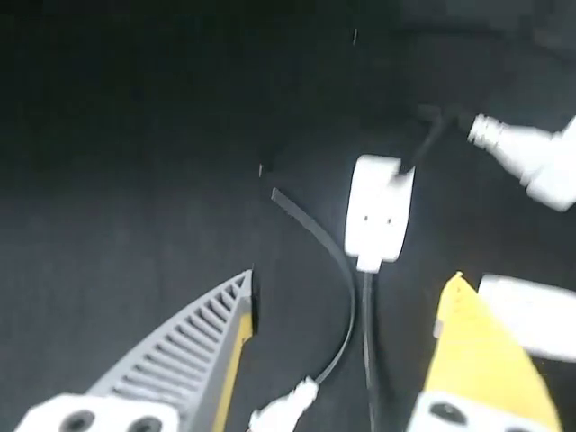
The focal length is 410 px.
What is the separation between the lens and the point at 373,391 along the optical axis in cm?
21.1

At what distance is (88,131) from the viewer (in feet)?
0.766

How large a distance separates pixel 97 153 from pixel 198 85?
69mm

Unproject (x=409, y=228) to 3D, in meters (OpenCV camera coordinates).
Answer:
(0.068, 0.009, 0.212)

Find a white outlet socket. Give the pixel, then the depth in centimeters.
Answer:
[378, 217], 21.0 centimeters

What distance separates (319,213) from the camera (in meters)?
0.218

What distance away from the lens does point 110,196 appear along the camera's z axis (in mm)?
230

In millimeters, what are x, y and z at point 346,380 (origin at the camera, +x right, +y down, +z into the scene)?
(36, 88, 213)

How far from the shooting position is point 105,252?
0.229m

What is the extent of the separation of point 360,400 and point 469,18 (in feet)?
0.679

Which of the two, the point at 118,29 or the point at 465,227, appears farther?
the point at 118,29

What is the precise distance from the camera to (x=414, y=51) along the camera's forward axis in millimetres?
217

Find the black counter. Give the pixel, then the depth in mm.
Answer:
(135, 136), 230 mm

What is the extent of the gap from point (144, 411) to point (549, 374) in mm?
212

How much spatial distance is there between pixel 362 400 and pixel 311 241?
0.086m

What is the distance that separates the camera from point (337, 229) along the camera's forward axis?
0.216 m

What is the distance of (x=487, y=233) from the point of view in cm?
20.9

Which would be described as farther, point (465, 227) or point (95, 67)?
point (95, 67)
